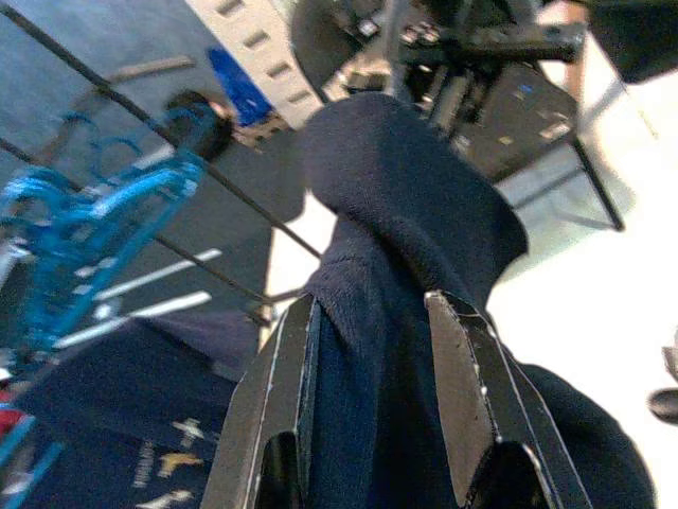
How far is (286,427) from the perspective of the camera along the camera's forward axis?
0.066 metres

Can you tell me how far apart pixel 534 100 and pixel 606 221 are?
0.337 metres

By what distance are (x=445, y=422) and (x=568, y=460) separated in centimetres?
2.8

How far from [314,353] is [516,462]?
38mm

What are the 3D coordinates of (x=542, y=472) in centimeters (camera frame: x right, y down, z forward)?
(2.8, 3.1, 6.1)

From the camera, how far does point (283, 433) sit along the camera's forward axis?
6.5 centimetres

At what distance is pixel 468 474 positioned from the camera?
2.87 inches

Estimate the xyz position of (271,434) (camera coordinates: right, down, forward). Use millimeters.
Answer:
(-11, 27, 65)

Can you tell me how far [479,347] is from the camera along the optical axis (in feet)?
0.265

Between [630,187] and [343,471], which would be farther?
[630,187]

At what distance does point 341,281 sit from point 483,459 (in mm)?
55

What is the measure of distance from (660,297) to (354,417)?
0.988m

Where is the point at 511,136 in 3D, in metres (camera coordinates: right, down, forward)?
(0.326, -0.228, 0.839)

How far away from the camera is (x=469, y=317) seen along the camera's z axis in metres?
0.089

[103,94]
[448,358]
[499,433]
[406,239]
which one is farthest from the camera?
[103,94]

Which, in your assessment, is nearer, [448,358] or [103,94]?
[448,358]

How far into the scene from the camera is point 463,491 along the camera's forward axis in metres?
0.075

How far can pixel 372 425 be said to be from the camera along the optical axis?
9.9 cm

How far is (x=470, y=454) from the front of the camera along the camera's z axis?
7.4 cm

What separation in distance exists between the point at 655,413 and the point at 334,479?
3.047 ft

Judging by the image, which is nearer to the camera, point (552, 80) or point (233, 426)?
point (233, 426)

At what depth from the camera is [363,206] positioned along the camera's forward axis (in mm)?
138

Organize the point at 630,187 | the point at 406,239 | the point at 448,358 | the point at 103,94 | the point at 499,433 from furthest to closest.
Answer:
the point at 630,187 > the point at 103,94 > the point at 406,239 > the point at 448,358 > the point at 499,433
